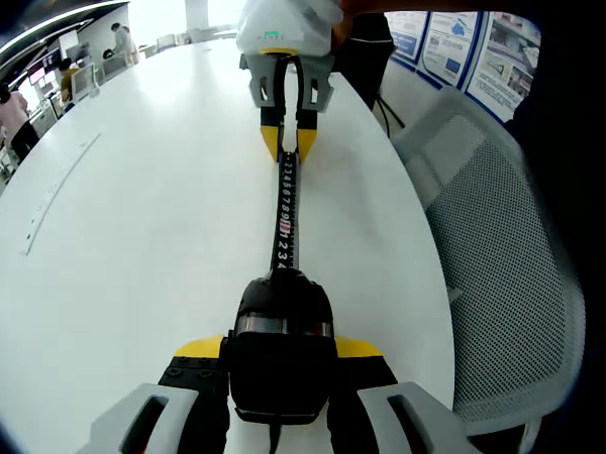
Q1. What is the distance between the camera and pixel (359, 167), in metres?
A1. Approx. 0.270 metres

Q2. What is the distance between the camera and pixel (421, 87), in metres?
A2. Approx. 1.286 metres

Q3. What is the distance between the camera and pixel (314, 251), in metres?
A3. Approx. 0.191 metres

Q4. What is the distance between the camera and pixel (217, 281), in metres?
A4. Approx. 0.162 metres

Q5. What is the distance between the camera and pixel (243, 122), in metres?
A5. Approx. 0.300 metres

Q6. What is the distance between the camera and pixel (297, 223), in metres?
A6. Approx. 0.202 metres

